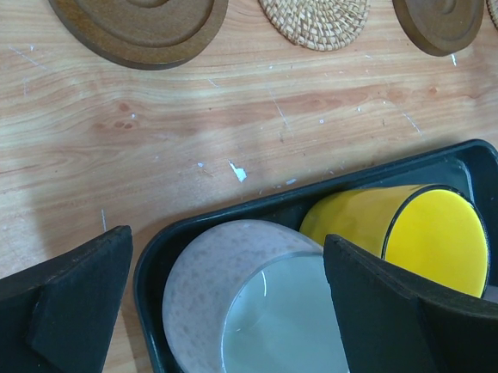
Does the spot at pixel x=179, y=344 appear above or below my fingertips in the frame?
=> below
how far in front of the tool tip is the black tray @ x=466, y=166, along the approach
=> 6 inches
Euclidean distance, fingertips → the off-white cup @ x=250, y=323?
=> 4 inches
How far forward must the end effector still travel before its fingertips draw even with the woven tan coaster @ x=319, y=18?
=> 7 inches
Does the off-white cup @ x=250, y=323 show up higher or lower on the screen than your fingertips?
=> lower
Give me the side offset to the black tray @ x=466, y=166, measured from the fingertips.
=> 9 inches right
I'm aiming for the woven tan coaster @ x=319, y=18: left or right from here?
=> right
